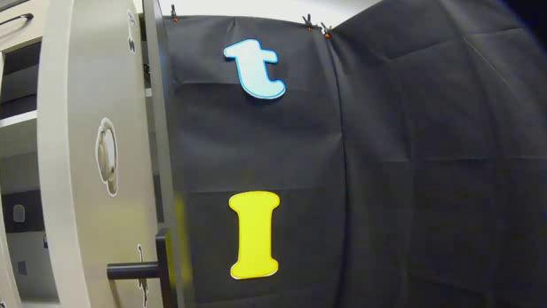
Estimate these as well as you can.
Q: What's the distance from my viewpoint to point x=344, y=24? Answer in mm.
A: Around 1292 mm.
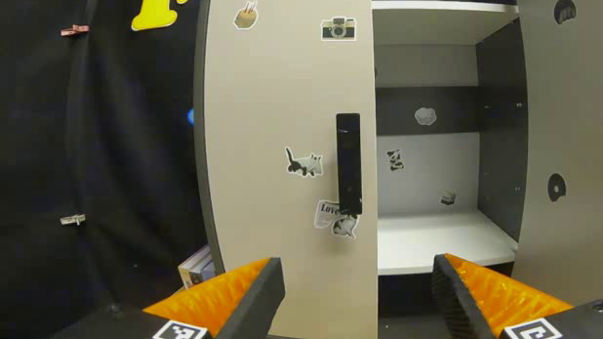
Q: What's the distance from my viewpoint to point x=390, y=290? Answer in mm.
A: Around 670 mm.
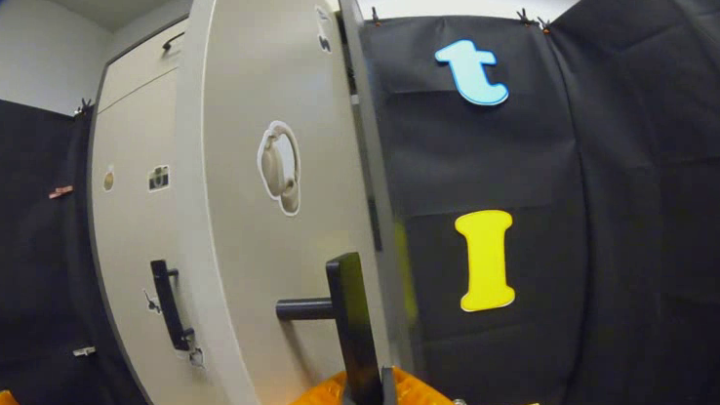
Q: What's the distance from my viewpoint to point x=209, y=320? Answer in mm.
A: Around 105 mm.
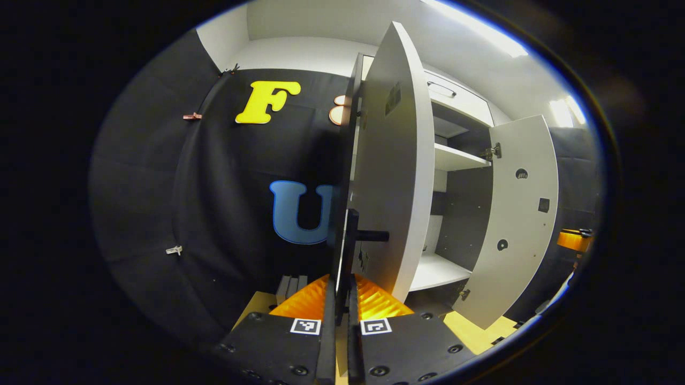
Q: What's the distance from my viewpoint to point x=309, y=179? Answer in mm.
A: Around 257 mm.
